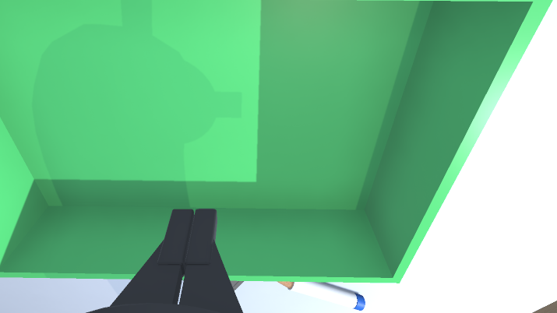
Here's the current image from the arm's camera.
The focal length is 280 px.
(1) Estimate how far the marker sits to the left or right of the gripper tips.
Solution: right by 0.110 meters
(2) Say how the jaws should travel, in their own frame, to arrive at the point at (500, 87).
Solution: right by 0.131 meters, up by 0.049 meters, forward by 0.025 meters
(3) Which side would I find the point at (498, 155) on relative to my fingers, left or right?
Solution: right
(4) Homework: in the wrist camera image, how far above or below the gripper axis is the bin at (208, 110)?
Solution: up by 0.004 meters
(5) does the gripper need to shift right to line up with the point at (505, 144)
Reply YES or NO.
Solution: YES
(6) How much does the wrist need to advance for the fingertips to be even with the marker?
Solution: about 0.083 meters
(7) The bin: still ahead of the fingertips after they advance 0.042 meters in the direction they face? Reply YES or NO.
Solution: YES
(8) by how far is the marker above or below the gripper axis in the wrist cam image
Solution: down by 0.221 meters
